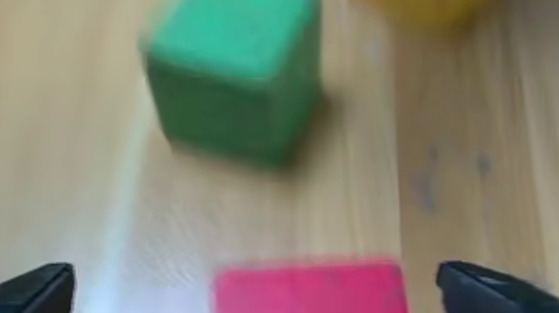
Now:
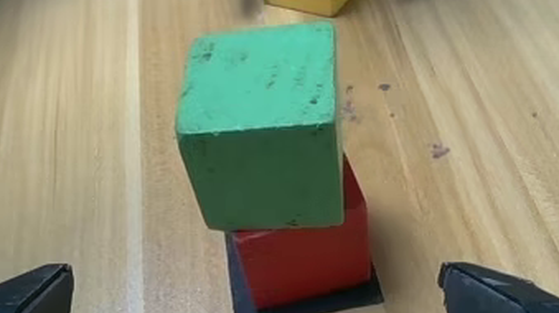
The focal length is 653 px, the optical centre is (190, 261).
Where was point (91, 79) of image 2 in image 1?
[104, 48]
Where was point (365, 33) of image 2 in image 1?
[475, 69]
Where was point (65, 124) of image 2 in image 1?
[57, 106]
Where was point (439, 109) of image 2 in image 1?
[552, 215]
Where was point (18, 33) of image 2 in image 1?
out of view
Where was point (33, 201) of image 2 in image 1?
out of view
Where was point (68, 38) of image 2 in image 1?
out of view
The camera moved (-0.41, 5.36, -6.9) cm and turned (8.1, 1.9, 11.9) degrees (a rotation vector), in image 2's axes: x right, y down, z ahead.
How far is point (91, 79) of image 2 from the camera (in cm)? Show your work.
In image 1: (104, 48)
Lens distortion: small
Without the rotation = (104, 48) rotated by (-8.1, -1.9, -11.9) degrees = (54, 168)
Parallax in y = 168 − 79 = 89 px
Pixels from centre = 168 − 261 = -93 px
Depth = (focal length × move down − pixels from centre × move ahead) / parallax = (653 × 5.36 − (-93) × (-6.9)) / 89 = (3500.08 − 641.7) / 89 = 2858.38 / 89 = 32.1 cm
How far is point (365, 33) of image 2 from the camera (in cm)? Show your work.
In image 1: (475, 69)
Lens distortion: small
Without the rotation = (475, 69) rotated by (-8.1, -1.9, -11.9) degrees = (406, 118)
Parallax in y = 118 − 33 = 85 px
Pixels from centre = 118 − 261 = -143 px
Depth = (focal length × move down − pixels from centre × move ahead) / parallax = (653 × 5.36 − (-143) × (-6.9)) / 85 = (3500.08 − 986.7) / 85 = 2513.38 / 85 = 29.6 cm
